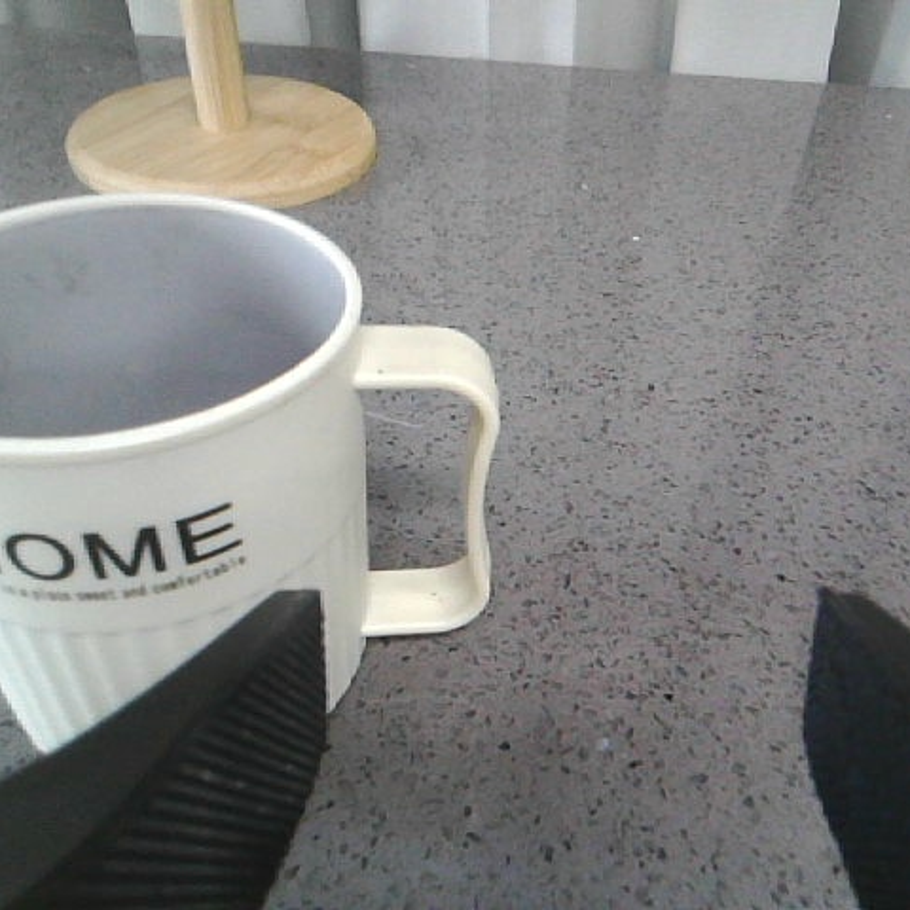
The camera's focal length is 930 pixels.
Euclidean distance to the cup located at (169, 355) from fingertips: 0.139 m
